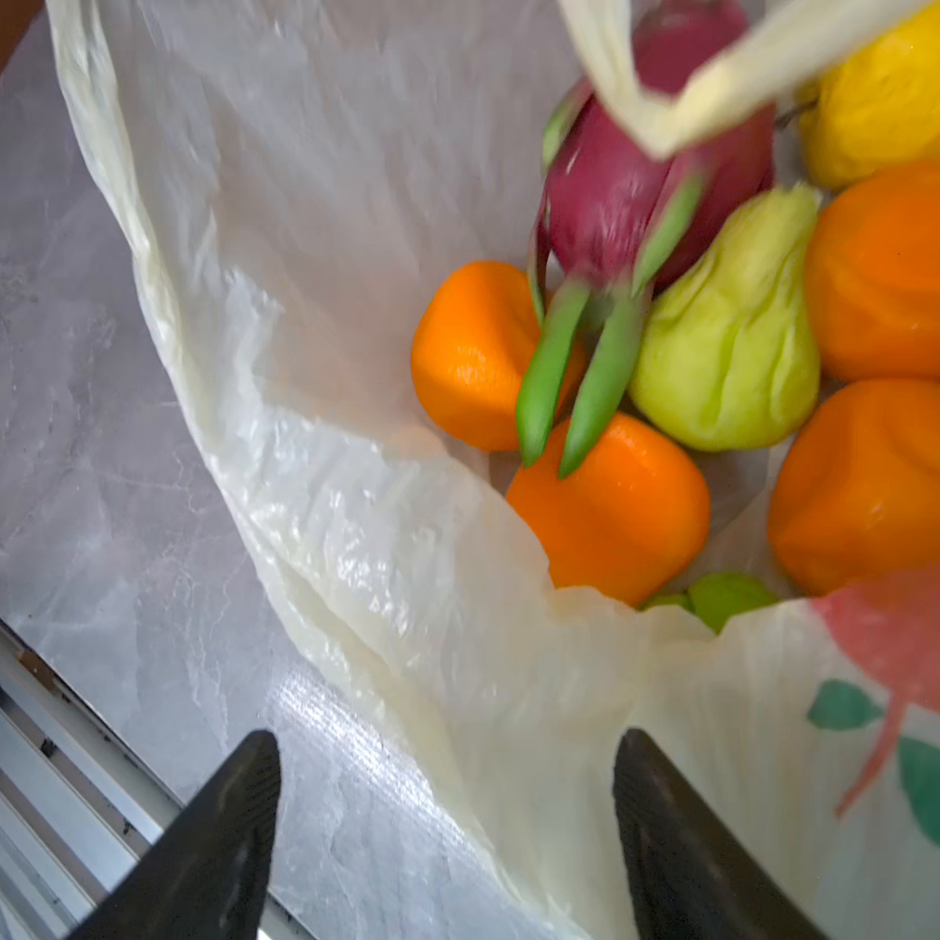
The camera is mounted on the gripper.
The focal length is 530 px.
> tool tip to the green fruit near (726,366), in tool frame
98 mm to the right, then 32 mm up, then 110 mm forward
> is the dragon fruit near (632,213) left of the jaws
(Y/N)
N
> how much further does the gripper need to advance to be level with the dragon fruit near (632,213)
About 143 mm
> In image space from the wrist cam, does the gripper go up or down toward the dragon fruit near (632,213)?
Up
